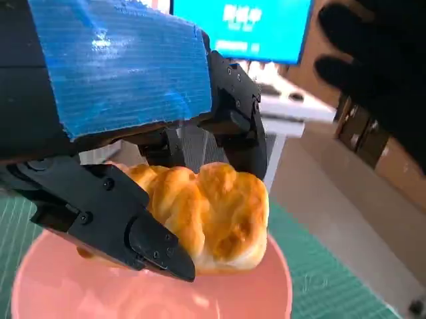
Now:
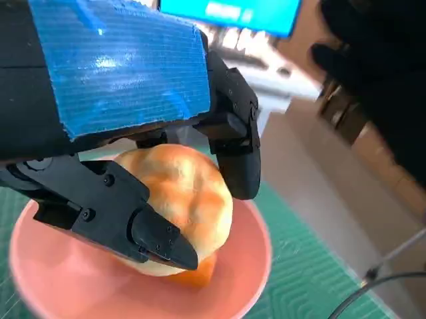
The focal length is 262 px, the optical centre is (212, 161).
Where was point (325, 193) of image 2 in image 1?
[351, 219]
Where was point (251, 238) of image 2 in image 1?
[272, 271]
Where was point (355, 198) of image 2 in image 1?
[384, 223]
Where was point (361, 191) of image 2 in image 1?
[390, 214]
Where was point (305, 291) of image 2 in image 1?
out of view
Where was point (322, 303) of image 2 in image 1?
out of view
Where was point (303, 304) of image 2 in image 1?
out of view
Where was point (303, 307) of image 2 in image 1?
out of view
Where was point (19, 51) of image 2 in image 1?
on the gripper
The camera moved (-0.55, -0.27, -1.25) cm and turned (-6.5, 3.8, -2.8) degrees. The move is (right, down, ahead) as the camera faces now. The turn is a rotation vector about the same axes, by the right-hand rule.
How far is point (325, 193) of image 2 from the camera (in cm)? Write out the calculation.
Match in image 1: (351, 219)
Lens distortion: small
Corrected for the turn = (351, 219) rotated by (6.5, -3.8, 2.8) degrees = (325, 193)
Parallax in x = 325 - 325 = 0 px, too small to triangulate
Estimated depth: about 200.7 cm
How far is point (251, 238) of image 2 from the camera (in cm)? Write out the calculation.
Match in image 1: (272, 271)
Lens distortion: small
Corrected for the turn = (272, 271) rotated by (6.5, -3.8, 2.8) degrees = (248, 239)
Parallax in x = 248 - 251 = -3 px, too small to triangulate
Estimated depth: about 24.7 cm
